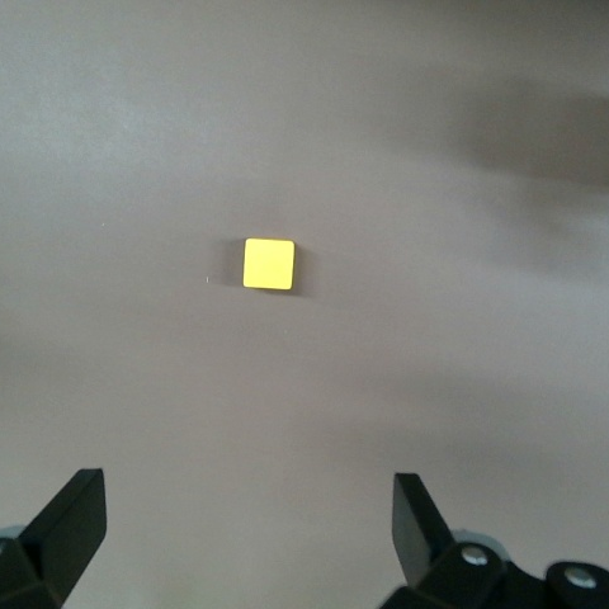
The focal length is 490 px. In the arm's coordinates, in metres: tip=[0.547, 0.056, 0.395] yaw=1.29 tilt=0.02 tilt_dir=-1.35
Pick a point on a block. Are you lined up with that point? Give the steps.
Block: pixel (269, 265)
Going straight down, the gripper lands at: (279, 315)
Error right in the image ≈ -0.007 m
Error up in the image ≈ 0.058 m
Image right, in the arm's axes = (cos(yaw), sin(yaw)) = (cos(1.29), sin(1.29)) = (0.277, 0.961)
Image up, in the arm's axes = (-sin(yaw), cos(yaw)) = (-0.961, 0.277)
Move = error right * image right + error up * image up = -0.007 * (0.277, 0.961) + 0.058 * (-0.961, 0.277) = (-0.058, 0.009) m
Target = tip + move = (0.547, 0.056) + (-0.058, 0.009) = (0.489, 0.065) m
Distance to move = sqrt((-0.058)^2 + 0.009^2) = 0.059 m
Lined up (within 0.02 m)? 0.059 >= 0.02, so no
